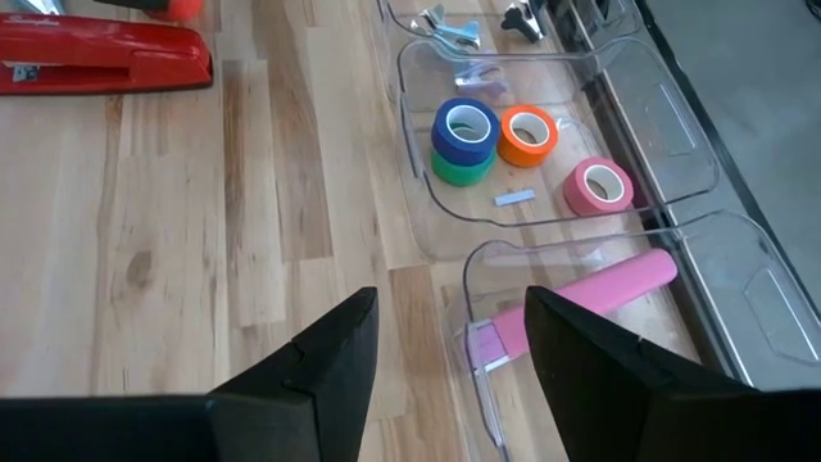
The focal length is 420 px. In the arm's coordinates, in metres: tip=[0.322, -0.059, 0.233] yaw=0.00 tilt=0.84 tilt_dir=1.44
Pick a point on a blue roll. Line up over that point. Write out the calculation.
Blue roll: at (466, 130)
Where the gripper would land: (385, 397)
Error right in the image ≈ 0.067 m
Error up in the image ≈ 0.237 m
Image right, in the arm's axes = (cos(yaw), sin(yaw)) = (cos(0.00), sin(0.00)) = (1.000, 0.000)
Image up, in the arm's axes = (-sin(yaw), cos(yaw)) = (0.000, 1.000)
Move = error right × image right + error up × image up = 0.067 × (1.000, 0.000) + 0.237 × (0.000, 1.000) = (0.067, 0.237) m
New position = tip + move = (0.322, -0.059) + (0.067, 0.237) = (0.389, 0.178) m
Length of the move = √(0.067² + 0.237²) = 0.246 m
Lined up before moving (within 0.02 m)? 0.246 ≥ 0.02, so no
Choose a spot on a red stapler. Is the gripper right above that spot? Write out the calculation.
Red stapler: at (69, 55)
Where the gripper would land: (385, 397)
Error right in the image ≈ -0.285 m
Error up in the image ≈ 0.263 m
Image right, in the arm's axes = (cos(yaw), sin(yaw)) = (cos(0.00), sin(0.00)) = (1.000, 0.000)
Image up, in the arm's axes = (-sin(yaw), cos(yaw)) = (0.000, 1.000)
Move = error right × image right + error up × image up = -0.285 × (1.000, 0.000) + 0.263 × (0.000, 1.000) = (-0.285, 0.263) m
New position = tip + move = (0.322, -0.059) + (-0.285, 0.263) = (0.037, 0.204) m
Length of the move = √((-0.285)² + 0.263²) = 0.388 m
Lined up (within 0.02 m)? 0.388 ≥ 0.02, so no
